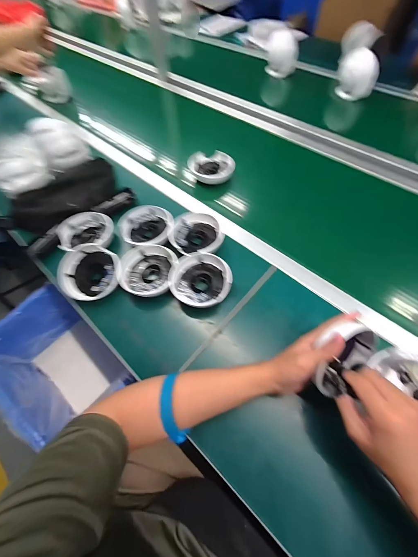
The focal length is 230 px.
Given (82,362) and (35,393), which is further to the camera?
(82,362)

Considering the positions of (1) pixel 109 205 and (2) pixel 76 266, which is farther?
(1) pixel 109 205

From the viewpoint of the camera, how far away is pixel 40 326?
752 millimetres

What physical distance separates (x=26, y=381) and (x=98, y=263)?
0.42 m

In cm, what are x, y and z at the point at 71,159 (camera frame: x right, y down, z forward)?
(-38.6, -33.8, 66.1)

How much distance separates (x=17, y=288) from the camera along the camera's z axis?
1.25 meters

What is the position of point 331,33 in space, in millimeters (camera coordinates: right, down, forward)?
(918, -1826, 1686)

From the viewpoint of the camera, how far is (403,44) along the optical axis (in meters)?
1.44

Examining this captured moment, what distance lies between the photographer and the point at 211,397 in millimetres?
344

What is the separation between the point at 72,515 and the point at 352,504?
0.33 meters

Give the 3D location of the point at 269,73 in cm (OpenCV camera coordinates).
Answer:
(26.0, -88.3, 98.1)

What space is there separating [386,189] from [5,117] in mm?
1615

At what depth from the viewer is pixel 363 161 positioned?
0.71 m

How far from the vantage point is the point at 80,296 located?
0.48 m

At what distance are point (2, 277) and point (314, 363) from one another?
168.9cm

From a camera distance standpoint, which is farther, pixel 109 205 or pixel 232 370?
pixel 109 205

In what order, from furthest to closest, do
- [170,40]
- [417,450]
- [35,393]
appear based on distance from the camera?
1. [170,40]
2. [35,393]
3. [417,450]

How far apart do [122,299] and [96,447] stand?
0.27 meters

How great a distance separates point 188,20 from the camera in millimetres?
1539

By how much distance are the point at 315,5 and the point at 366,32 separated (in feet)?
5.31

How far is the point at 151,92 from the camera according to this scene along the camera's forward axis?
49.20 inches

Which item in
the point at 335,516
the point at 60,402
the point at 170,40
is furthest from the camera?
the point at 170,40

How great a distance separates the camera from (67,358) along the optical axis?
843mm
